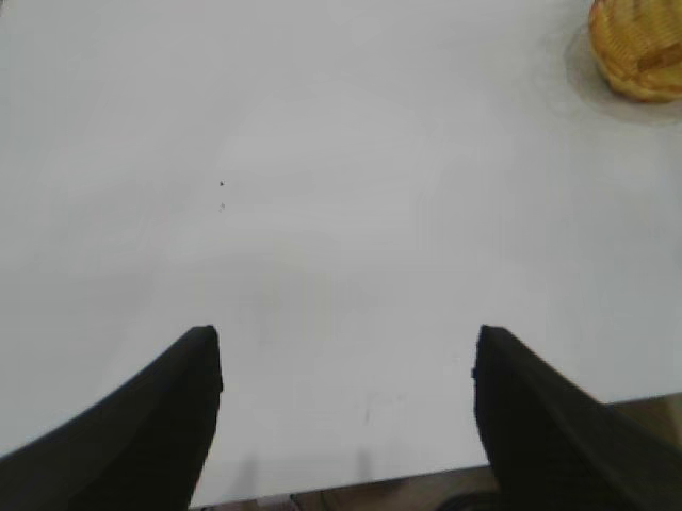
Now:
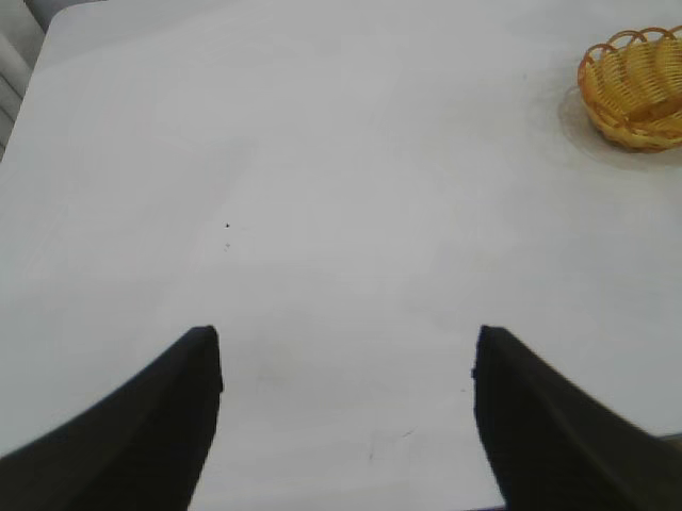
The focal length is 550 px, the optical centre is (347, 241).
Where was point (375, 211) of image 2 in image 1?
[370, 169]
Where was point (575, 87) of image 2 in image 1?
[585, 28]
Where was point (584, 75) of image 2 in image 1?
[595, 17]
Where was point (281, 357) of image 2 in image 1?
[278, 323]
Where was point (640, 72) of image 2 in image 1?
[654, 12]
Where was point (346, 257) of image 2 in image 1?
[341, 219]
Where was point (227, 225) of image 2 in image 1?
[221, 183]
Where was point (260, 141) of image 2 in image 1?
[250, 88]
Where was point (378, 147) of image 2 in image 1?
[374, 96]
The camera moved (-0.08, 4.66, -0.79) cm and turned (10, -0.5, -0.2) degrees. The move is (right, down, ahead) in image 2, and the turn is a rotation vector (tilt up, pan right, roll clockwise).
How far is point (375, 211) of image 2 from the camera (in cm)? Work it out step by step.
Match in image 1: (370, 169)
Lens distortion: small
Without the rotation = (370, 169) rotated by (-10, 0.5, 0.2) degrees = (375, 265)
Parallax in y = 265 − 211 = 54 px
Pixels from centre = 265 − 241 = 24 px
Depth = (focal length × move down − pixels from centre × move ahead) / parallax = (550 × 4.66 − 24 × (-0.79)) / 54 = (2563 − (-18.96)) / 54 = 2581.96 / 54 = 47.8 cm
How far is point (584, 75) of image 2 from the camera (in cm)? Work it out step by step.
Match in image 1: (595, 17)
Lens distortion: small
Without the rotation = (595, 17) rotated by (-10, 0.5, 0.2) degrees = (588, 123)
Parallax in y = 123 − 75 = 48 px
Pixels from centre = 123 − 241 = -118 px
Depth = (focal length × move down − pixels from centre × move ahead) / parallax = (550 × 4.66 − (-118) × (-0.79)) / 48 = (2563 − 93.22) / 48 = 2469.78 / 48 = 51.5 cm
